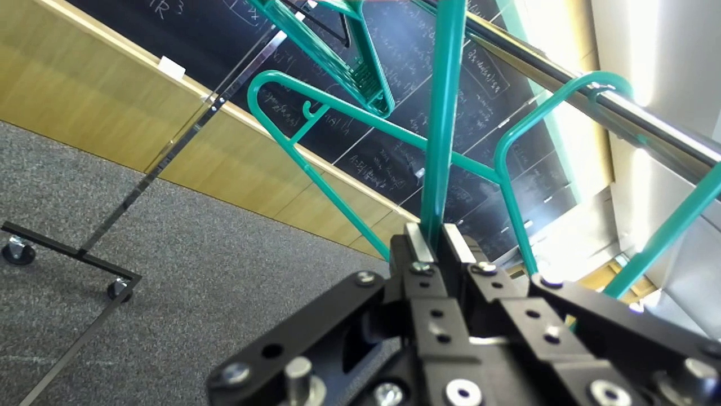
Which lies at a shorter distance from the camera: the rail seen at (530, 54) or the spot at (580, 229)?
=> The rail seen at (530, 54).
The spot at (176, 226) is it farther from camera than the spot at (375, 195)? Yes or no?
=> No.
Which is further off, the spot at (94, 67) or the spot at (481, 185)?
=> The spot at (481, 185).
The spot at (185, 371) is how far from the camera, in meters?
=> 1.69 m.
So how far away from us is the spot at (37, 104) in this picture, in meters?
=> 1.83 m.
